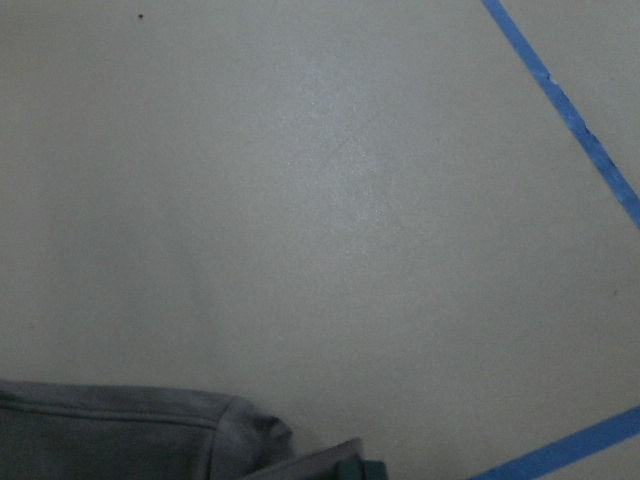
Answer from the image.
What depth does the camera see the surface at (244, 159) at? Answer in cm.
Around 26.2 cm.
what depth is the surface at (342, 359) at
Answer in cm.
Around 21.8 cm.
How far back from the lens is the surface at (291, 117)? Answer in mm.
Around 272 mm.
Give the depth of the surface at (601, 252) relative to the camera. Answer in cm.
Around 23.2 cm.
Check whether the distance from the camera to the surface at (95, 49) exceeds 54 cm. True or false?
False.
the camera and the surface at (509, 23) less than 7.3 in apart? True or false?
False.
